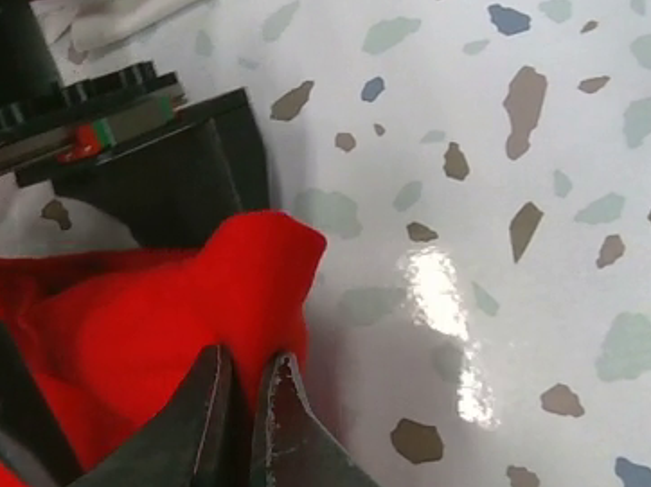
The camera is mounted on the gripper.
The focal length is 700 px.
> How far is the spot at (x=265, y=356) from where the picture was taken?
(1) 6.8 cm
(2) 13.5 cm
(2) 13.5 cm
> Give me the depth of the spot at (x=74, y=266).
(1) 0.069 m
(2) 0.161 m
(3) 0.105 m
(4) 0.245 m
(4) 0.245 m
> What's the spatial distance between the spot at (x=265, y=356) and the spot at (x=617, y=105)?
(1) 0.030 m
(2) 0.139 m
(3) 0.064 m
(2) 0.139 m
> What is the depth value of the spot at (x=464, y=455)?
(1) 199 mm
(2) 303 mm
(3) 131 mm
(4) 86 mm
(1) 199 mm
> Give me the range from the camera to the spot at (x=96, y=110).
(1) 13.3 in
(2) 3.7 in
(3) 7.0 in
(3) 7.0 in
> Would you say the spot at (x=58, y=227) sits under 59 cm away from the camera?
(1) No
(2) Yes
(2) Yes
